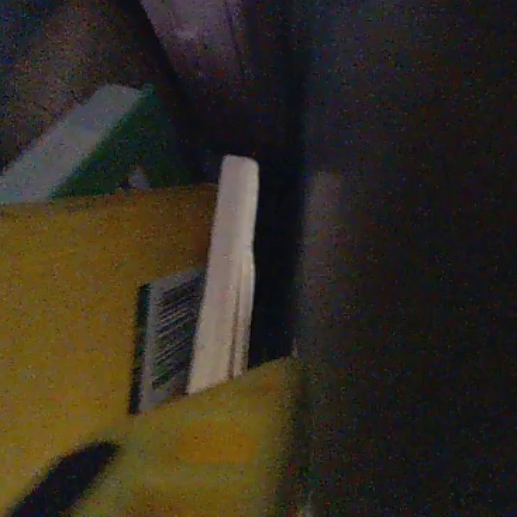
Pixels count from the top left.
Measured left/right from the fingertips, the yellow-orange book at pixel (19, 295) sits 5.2 cm to the left.
